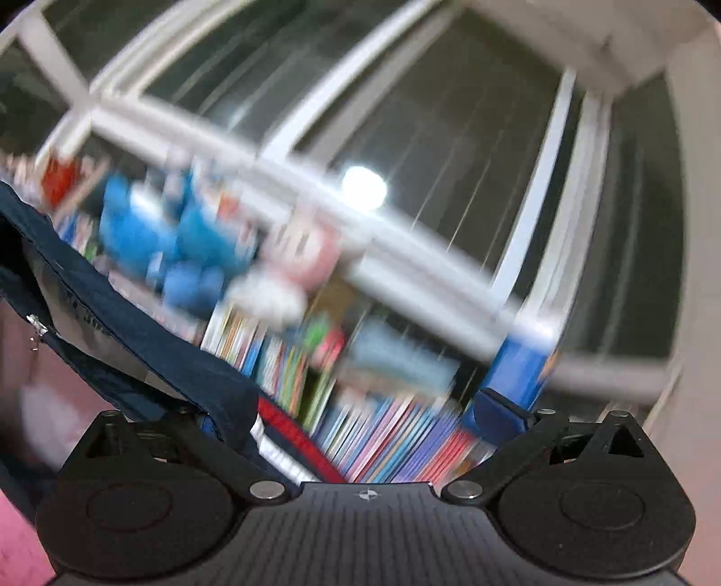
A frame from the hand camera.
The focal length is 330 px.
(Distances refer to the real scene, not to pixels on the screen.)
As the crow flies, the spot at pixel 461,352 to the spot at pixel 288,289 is forty-three centimetres.
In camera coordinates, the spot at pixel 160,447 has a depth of seven centimetres.
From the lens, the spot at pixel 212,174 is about fifty-five centimetres away.
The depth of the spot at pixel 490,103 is ninety-one centimetres.
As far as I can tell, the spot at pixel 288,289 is fifty-nine centimetres from the camera.
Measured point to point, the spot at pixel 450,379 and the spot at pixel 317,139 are sixty-one centimetres apart.
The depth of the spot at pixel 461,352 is seventy-seven centimetres.
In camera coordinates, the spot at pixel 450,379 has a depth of sixty-five centimetres.
